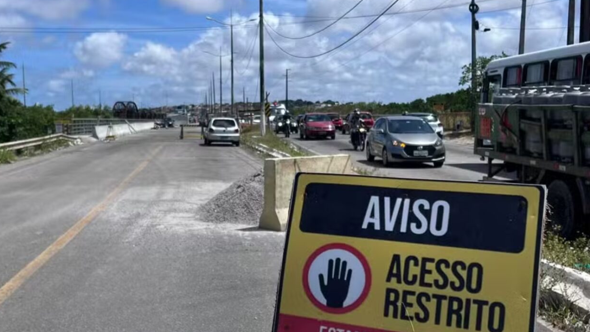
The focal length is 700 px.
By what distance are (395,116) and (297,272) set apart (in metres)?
20.0

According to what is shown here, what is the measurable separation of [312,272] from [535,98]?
6.75m

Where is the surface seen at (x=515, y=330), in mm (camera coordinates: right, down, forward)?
(991, 739, 3135)

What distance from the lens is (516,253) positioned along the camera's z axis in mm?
3217

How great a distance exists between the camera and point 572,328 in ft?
17.5

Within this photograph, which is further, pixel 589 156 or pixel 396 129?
pixel 396 129

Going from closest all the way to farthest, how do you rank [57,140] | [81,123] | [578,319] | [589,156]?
[578,319] < [589,156] < [57,140] < [81,123]

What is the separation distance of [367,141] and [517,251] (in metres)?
21.3

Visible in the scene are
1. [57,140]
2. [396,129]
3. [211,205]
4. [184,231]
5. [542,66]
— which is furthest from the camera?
[57,140]

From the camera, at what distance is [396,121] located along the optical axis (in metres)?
22.7

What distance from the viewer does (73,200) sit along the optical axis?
44.8 ft

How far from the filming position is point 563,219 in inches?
352

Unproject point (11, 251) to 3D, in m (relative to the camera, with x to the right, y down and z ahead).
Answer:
(-3.50, 1.06, 8.59)

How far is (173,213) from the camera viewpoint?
11.8 m

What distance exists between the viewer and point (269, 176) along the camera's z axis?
10085mm

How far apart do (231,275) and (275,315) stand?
3667 millimetres

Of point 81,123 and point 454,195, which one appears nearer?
point 454,195

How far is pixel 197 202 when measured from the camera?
13282mm

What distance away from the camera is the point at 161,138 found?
48.0 metres

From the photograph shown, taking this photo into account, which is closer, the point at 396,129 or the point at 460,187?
the point at 460,187

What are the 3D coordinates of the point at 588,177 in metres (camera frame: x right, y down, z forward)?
(3.41, 0.14, 8.13)

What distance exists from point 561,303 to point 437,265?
9.24 ft

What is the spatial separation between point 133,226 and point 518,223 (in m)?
8.09
